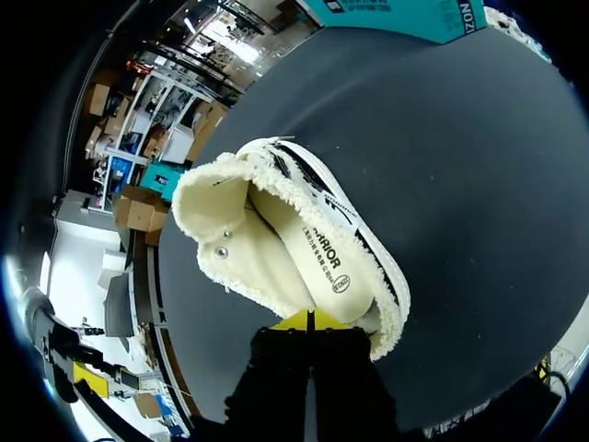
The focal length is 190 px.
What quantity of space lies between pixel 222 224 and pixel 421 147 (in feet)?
0.607

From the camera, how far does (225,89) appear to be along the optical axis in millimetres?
1838

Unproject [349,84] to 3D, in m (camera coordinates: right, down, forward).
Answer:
(0.057, -0.207, 0.201)

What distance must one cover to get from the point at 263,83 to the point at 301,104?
21.2 cm

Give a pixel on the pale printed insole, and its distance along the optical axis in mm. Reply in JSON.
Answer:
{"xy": [317, 262], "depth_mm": 164}

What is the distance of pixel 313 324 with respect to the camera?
91 millimetres

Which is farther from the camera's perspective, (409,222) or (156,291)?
(156,291)

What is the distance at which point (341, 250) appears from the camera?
4.22 inches

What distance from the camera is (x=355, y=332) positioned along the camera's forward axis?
77 millimetres

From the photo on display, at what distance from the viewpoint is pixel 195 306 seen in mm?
328

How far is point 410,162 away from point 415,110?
0.068 meters

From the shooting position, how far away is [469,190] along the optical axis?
0.374 feet

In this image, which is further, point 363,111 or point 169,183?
point 169,183

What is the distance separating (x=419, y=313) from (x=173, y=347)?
2.149 ft

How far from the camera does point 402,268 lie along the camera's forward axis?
0.465 ft

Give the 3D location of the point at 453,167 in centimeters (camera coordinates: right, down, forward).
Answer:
(12.5, -5.9, 12.4)

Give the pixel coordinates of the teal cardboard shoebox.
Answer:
(404, 14)

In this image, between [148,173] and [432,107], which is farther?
[148,173]

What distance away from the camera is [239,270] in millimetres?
134

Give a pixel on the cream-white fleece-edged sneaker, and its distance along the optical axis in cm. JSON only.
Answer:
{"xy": [276, 221], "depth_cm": 19.4}
